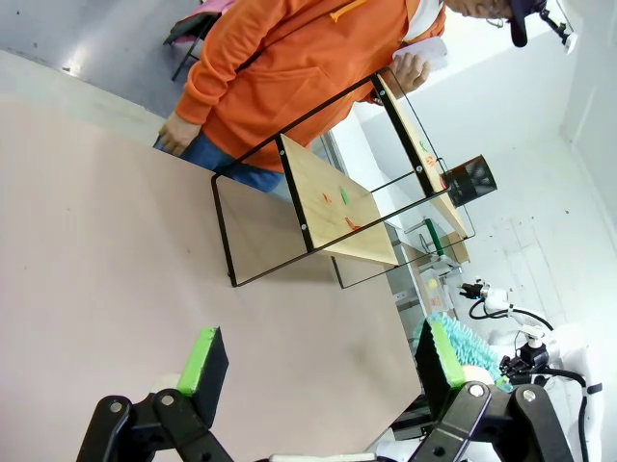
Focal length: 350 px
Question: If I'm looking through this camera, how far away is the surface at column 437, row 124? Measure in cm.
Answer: 296.8 cm from the camera.

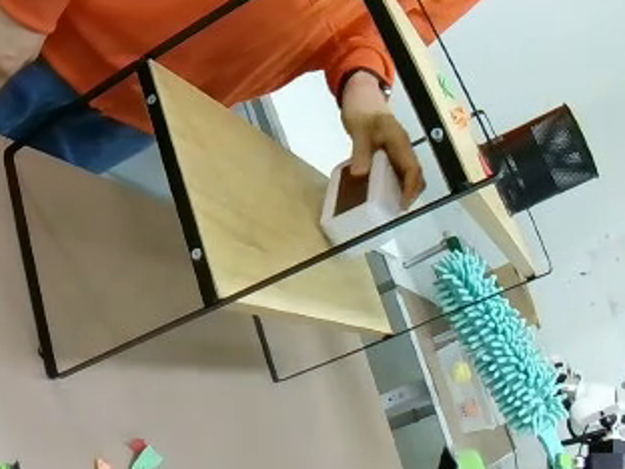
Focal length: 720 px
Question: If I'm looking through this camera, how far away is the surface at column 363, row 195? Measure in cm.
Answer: 74.8 cm from the camera.

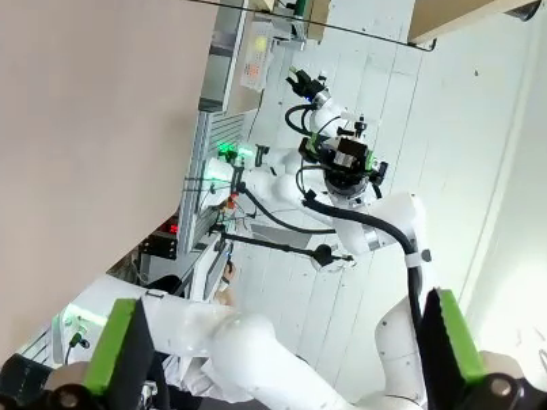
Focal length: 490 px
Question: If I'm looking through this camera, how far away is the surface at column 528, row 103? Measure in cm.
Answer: 339.3 cm from the camera.

